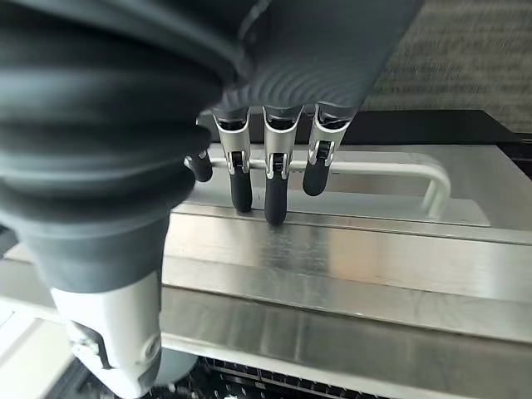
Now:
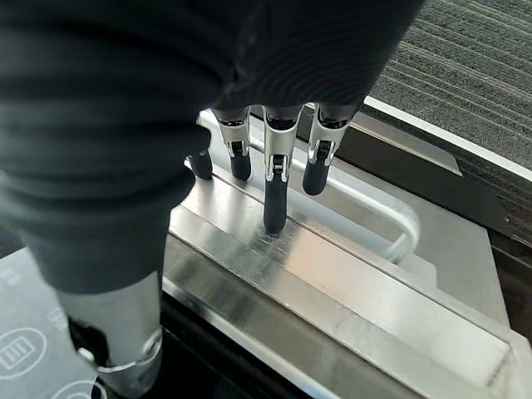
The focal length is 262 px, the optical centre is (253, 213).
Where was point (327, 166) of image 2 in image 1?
on the gripper
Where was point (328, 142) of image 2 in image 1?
on the gripper
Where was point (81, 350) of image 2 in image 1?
on the gripper
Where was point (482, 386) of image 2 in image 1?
out of view
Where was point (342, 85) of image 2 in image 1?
on the gripper
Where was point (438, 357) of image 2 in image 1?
out of view
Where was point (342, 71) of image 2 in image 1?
on the gripper
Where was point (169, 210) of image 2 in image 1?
on the gripper
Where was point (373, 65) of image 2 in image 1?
on the gripper
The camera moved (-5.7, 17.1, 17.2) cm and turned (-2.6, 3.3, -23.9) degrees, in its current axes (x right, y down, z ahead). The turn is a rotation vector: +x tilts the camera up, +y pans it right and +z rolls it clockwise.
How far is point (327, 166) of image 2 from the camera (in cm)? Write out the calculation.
In image 1: it moves with the camera, so can't triangulate
Depth by eye ≈ 14.7 cm
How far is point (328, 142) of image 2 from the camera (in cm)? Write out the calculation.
In image 1: it moves with the camera, so can't triangulate
Depth by eye ≈ 13.5 cm
